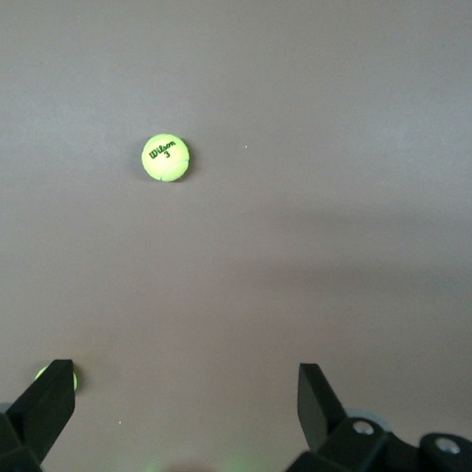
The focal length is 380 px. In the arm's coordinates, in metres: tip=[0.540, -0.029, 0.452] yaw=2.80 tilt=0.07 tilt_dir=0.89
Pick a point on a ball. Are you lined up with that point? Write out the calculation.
Ball: at (164, 154)
Going straight down, the gripper lands at: (210, 235)
Offset right in the picture: about -0.062 m
Offset up in the picture: about 0.126 m
Picture right, in the arm's axes = (cos(yaw), sin(yaw)) = (cos(2.80), sin(2.80)) = (-0.942, 0.335)
Picture up, in the arm's axes = (-sin(yaw), cos(yaw)) = (-0.335, -0.942)
Move = offset right * picture right + offset up * picture up = -0.062 * (-0.942, 0.335) + 0.126 * (-0.335, -0.942) = (0.016, -0.139) m
Goal = tip + move = (0.540, -0.029) + (0.016, -0.139) = (0.556, -0.168) m
Length of the move = sqrt(0.016^2 + (-0.139)^2) = 0.140 m
Lined up (within 0.02 m)? 0.140 >= 0.02, so no
